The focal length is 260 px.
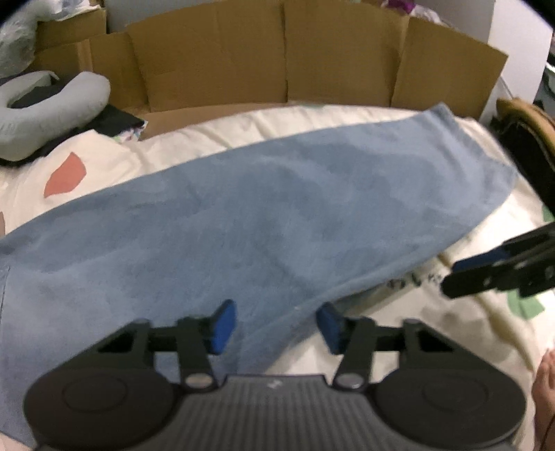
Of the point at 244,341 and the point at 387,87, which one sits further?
the point at 387,87

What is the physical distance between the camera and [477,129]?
34.0cm

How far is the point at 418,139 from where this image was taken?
335 mm

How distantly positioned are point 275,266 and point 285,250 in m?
0.019

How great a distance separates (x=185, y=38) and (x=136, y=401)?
517 mm

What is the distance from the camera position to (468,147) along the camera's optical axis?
1.063 feet

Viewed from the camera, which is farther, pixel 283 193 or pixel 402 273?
pixel 283 193

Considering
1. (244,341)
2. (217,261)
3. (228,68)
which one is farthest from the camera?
(228,68)

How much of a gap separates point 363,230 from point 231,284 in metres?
0.138

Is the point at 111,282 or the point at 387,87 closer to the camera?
the point at 111,282

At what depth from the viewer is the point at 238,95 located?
0.455 metres

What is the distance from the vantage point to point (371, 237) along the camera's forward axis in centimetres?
23.8

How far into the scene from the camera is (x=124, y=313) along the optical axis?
7.94 inches

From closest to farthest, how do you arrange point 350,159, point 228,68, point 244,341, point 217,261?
point 244,341 → point 217,261 → point 350,159 → point 228,68

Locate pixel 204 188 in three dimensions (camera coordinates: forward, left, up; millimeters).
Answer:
(284, 79, 58)

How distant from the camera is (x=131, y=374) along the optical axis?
5.5 cm

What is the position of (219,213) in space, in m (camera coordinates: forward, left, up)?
(0.263, 0.056, 0.026)

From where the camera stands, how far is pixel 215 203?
271 millimetres

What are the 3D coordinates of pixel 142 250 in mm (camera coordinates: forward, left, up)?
(240, 134, -13)

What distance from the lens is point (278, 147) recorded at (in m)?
0.320

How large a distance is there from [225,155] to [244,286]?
0.182 meters

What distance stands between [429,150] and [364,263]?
9.45 inches

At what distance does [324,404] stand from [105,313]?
0.759ft
